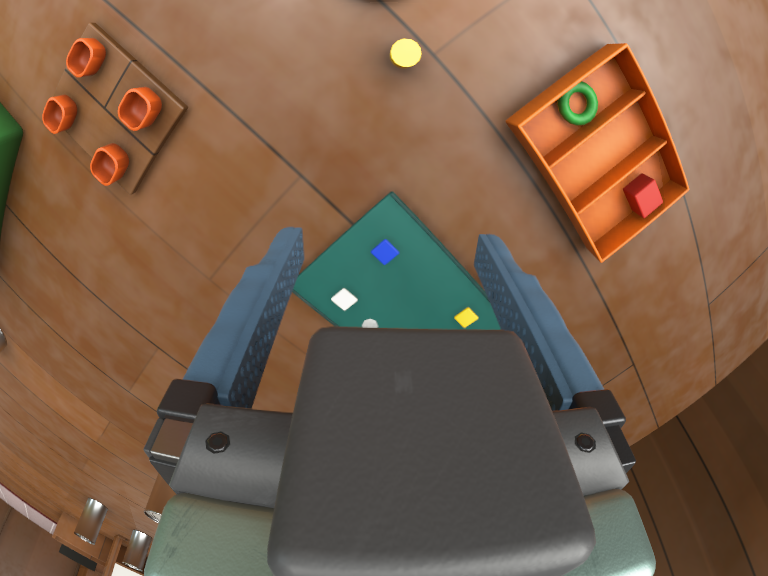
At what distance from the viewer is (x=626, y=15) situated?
7.59 inches

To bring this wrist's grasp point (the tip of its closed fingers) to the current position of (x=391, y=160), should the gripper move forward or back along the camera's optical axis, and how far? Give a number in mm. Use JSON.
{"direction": "forward", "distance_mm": 104}

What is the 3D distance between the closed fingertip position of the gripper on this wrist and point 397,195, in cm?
13.2

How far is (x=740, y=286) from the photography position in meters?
0.34

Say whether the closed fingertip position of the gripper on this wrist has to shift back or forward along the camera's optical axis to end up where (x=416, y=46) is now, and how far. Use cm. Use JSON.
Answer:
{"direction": "forward", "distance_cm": 3.2}

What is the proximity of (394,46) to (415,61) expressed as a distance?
0.056 ft

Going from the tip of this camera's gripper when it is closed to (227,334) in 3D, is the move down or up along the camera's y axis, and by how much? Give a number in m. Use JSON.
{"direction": "down", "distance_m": 0.033}

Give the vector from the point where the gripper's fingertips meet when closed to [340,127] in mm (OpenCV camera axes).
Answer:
(-36, -102, 89)

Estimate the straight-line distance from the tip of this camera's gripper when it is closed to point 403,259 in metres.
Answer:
0.14

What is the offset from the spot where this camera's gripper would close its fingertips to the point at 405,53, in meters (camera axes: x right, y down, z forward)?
(0.011, -0.133, 0.035)

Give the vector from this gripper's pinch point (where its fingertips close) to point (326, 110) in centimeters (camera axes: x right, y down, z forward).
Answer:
(-4.6, -11.4, 8.2)

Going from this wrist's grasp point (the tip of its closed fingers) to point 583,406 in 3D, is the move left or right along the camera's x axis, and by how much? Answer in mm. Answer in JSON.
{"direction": "right", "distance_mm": 45}

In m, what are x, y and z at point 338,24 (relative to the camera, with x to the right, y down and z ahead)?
(-0.033, -0.190, 0.213)

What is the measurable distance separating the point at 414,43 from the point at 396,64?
2.0 centimetres

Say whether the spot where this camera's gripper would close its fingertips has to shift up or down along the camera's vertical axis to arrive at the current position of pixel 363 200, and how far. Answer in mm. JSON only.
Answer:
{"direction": "up", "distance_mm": 52}

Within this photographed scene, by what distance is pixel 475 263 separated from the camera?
0.17 metres

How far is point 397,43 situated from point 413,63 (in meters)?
0.02

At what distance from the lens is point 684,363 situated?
413 mm

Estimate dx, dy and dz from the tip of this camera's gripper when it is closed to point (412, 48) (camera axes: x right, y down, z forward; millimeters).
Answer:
(15, -136, 33)

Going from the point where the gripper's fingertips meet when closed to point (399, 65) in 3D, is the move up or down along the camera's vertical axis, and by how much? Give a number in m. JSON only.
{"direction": "up", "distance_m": 0.127}
